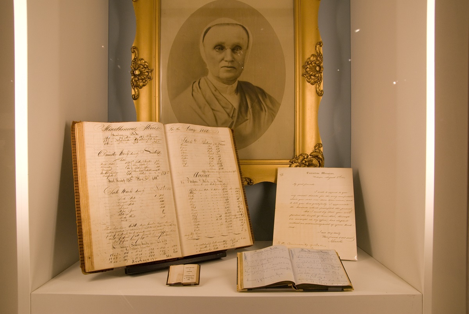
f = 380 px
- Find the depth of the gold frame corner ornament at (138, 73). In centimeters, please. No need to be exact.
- 113 centimeters.
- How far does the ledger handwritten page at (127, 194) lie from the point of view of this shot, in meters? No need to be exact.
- 0.87 meters.
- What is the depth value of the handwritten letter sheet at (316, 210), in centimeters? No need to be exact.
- 103 centimeters.
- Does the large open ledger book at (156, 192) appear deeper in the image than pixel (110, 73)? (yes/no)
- No.
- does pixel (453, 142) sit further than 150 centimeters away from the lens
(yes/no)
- No.
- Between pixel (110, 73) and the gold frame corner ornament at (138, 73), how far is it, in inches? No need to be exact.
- 4 inches.
